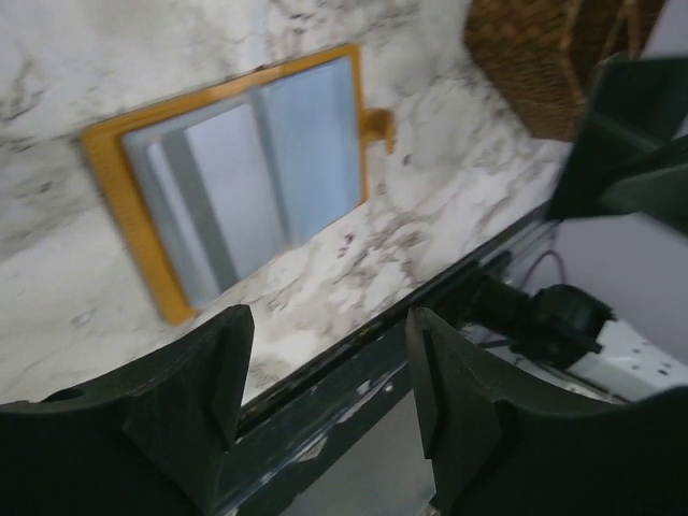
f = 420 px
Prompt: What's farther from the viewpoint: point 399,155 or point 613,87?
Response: point 399,155

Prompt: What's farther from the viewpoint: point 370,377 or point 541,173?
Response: point 541,173

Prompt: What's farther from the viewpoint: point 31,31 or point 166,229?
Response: point 166,229

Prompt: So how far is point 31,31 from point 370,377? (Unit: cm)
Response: 36.5 cm

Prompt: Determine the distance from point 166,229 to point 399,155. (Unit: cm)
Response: 19.3 cm

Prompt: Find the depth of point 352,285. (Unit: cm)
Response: 33.9 cm

